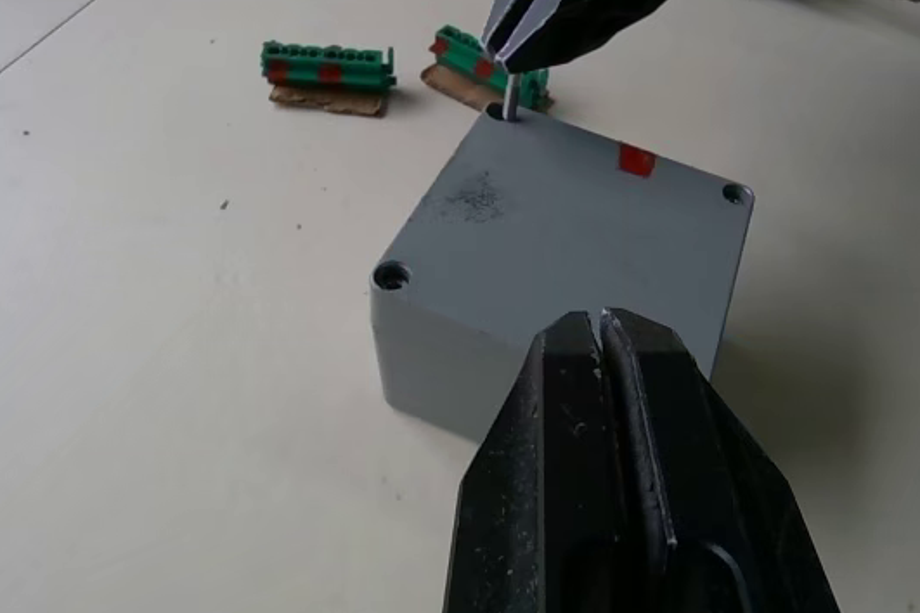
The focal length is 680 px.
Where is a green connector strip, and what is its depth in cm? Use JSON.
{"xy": [333, 66], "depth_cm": 25.1}
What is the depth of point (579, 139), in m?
0.182
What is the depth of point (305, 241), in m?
0.220
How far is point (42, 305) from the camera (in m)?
0.194
